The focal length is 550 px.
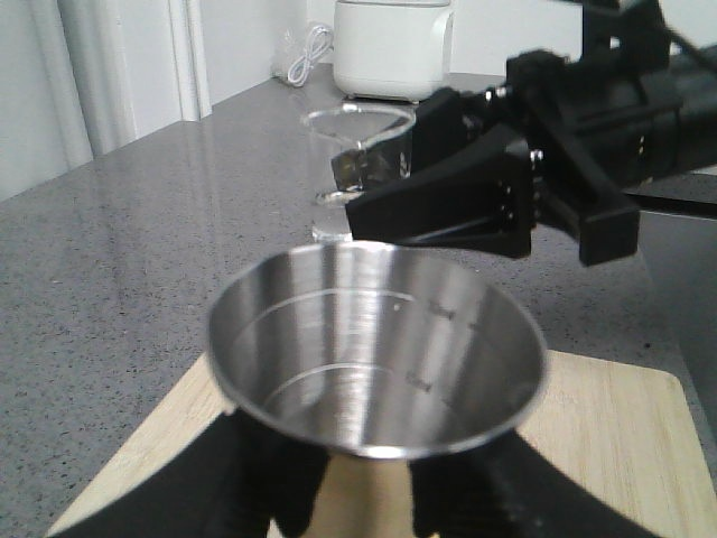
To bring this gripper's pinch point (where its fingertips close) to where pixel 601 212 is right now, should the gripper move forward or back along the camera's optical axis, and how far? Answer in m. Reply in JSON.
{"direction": "forward", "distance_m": 0.071}

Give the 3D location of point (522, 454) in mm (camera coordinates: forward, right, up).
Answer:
(83, 24, -31)

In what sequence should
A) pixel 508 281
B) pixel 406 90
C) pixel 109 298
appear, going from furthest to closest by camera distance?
pixel 406 90, pixel 508 281, pixel 109 298

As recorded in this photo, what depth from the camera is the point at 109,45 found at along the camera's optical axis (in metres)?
0.70

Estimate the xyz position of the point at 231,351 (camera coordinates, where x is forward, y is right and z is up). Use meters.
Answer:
(0.083, -0.019, -0.016)

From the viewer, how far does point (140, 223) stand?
539 millimetres

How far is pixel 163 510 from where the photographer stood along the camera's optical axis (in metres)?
0.07

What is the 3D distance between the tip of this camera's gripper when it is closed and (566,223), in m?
0.12

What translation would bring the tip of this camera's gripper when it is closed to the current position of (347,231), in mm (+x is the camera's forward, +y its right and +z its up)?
(129, -5, 40)

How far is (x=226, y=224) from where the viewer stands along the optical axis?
1.784 feet

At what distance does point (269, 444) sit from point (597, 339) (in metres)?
0.38

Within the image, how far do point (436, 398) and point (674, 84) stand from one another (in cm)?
19.6

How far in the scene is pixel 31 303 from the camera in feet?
1.36

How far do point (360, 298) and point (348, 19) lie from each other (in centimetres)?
93.7

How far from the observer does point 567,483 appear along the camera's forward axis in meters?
0.07

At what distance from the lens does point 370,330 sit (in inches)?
3.98

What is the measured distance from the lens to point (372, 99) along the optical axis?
1.01 meters

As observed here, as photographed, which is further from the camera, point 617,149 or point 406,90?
point 406,90

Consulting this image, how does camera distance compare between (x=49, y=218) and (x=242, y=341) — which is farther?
(x=49, y=218)

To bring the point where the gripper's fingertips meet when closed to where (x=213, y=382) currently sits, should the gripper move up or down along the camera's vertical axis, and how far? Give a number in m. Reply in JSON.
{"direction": "down", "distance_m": 0.045}

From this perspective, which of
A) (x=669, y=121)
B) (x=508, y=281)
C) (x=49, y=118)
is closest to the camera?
(x=669, y=121)

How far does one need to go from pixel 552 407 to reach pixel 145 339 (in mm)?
265

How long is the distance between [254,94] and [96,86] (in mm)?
372

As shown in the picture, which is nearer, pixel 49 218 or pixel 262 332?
pixel 262 332

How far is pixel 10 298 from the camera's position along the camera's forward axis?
42.0 centimetres

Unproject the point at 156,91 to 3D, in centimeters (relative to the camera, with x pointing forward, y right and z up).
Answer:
(80.2, -29.2, 22.3)

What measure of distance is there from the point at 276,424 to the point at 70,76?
0.69 metres
